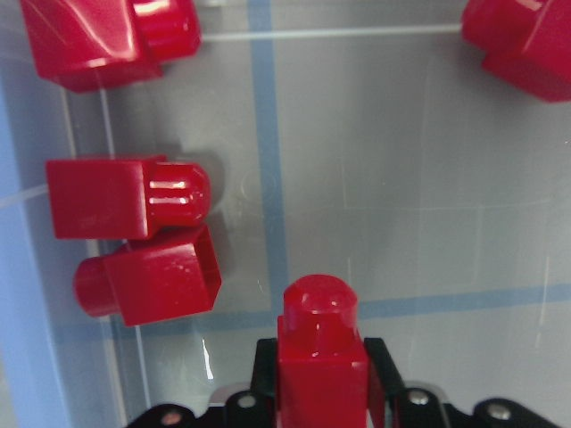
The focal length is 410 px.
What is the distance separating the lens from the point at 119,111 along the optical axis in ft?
0.603

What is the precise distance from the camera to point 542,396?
0.757 ft

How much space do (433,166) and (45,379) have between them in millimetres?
196

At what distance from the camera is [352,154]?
0.639ft

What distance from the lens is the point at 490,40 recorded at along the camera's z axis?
16.3 cm

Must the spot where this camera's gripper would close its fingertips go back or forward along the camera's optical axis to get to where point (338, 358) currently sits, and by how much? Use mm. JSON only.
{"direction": "back", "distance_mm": 24}

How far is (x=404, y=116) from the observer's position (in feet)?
0.629

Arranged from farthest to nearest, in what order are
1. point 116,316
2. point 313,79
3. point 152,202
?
point 116,316
point 313,79
point 152,202

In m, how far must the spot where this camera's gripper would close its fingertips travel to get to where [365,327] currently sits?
0.063

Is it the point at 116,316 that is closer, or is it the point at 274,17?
the point at 274,17

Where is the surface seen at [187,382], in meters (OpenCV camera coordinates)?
(-0.053, 0.088, 0.217)

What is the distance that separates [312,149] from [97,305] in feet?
0.377

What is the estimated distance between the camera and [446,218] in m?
0.204

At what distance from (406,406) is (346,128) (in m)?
0.123

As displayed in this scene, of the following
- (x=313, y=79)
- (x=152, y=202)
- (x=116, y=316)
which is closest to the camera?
(x=152, y=202)

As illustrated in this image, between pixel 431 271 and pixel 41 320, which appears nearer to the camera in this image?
pixel 41 320

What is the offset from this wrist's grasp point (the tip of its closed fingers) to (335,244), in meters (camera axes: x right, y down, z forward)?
(0.011, -0.043, 0.044)

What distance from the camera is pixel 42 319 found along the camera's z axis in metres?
0.162

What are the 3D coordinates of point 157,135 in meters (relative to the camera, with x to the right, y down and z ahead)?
(-0.059, -0.037, 0.188)

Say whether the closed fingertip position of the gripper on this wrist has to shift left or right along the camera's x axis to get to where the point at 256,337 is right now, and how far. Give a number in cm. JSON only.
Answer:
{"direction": "left", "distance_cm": 2.9}

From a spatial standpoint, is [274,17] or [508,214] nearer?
[274,17]

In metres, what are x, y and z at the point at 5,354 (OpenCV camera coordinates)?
(-0.113, 0.055, 0.164)

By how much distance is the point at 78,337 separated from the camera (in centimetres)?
18.5

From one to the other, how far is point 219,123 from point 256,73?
2.7 centimetres

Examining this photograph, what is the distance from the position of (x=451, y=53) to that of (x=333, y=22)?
0.055m

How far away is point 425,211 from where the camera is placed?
0.203 metres
